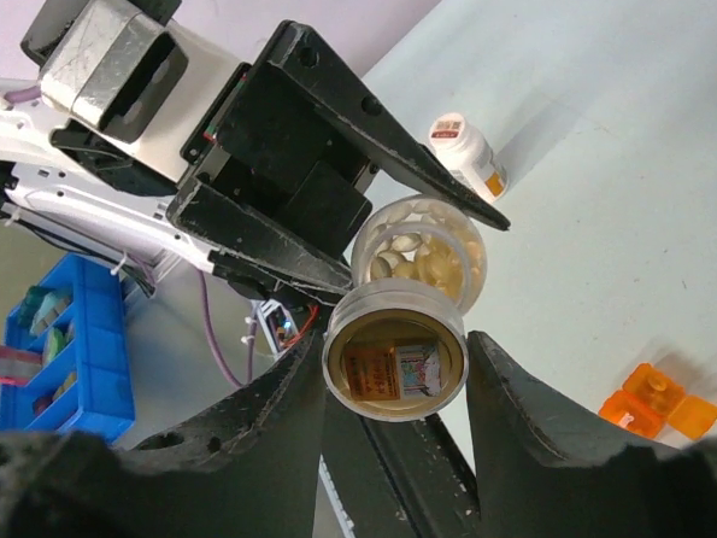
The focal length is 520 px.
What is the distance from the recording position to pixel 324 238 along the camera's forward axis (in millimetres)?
277

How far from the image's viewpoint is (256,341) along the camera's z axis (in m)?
0.68

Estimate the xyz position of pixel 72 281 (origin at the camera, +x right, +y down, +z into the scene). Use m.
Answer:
(-0.476, 0.022, 0.905)

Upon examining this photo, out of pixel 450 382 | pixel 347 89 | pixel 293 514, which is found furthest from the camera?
pixel 347 89

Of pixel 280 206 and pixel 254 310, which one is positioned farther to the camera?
pixel 254 310

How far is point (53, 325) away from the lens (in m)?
0.87

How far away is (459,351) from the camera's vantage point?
0.427 feet

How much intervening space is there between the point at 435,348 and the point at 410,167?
4.60 inches

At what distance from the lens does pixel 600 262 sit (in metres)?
0.46

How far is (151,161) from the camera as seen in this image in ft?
0.74

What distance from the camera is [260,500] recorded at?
66 mm

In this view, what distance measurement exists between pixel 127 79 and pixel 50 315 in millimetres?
847

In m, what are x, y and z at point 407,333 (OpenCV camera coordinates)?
(0.013, 0.016, 0.131)

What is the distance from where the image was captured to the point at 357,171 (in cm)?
27.7

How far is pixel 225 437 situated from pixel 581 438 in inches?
1.96

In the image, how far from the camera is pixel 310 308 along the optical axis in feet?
2.13

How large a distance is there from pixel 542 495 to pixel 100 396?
0.79 meters

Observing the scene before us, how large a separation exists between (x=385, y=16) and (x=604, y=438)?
0.82 m

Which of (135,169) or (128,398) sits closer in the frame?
(135,169)

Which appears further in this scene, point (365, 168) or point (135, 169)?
point (135, 169)

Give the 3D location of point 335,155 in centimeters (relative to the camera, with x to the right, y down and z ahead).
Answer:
(-1.1, -5.7, 26.4)

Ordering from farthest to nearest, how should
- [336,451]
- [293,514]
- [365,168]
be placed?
[336,451] > [365,168] > [293,514]

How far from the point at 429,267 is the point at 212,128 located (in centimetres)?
12.0
